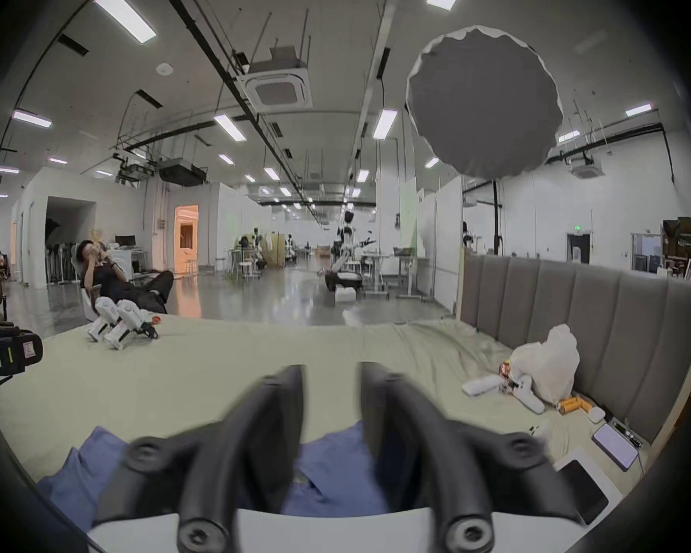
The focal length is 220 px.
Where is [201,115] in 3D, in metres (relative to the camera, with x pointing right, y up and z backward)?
(-3.568, 4.029, -3.787)

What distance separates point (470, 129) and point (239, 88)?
4323mm

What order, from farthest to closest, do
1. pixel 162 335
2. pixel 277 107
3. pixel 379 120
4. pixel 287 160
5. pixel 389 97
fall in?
pixel 287 160
pixel 389 97
pixel 379 120
pixel 277 107
pixel 162 335

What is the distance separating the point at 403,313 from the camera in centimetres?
290.9

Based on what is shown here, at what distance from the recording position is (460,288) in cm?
108.6

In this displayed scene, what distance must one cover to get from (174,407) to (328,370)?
454mm

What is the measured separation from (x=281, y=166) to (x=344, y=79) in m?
3.475

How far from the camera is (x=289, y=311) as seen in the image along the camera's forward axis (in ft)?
9.861

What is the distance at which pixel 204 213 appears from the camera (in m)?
6.086

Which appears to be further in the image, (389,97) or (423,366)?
(389,97)

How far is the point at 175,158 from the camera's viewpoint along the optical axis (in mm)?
4998

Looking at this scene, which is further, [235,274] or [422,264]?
[235,274]

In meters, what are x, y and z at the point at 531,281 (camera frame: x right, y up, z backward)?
(0.653, -0.024, -0.602)

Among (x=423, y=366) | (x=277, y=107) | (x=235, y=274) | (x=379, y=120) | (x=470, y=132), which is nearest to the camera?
(x=423, y=366)

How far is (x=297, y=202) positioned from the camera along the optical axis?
282.77 inches

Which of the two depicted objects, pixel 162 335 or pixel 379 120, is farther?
pixel 379 120

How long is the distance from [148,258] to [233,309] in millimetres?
5306

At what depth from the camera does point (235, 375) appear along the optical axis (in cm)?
56.0

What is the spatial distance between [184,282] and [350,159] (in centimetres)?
635.4

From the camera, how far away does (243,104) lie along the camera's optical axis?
3.048 meters

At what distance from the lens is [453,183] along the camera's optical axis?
2.562 meters

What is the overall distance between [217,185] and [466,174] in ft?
24.201

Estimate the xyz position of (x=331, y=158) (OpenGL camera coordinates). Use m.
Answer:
(-0.487, 4.324, -7.396)
